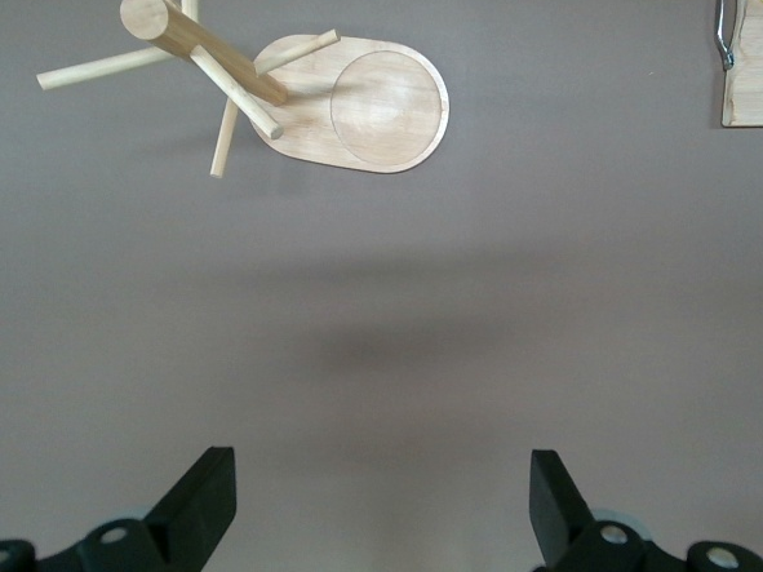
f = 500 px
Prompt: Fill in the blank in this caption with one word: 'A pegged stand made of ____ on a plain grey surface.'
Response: Wood

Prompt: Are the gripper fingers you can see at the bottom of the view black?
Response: Yes, both are black.

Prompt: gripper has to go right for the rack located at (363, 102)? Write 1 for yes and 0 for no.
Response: 0

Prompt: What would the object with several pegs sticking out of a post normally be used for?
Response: It is normally used for hanging mugs or cups on its pegs.

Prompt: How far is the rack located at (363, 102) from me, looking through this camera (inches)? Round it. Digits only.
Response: 21

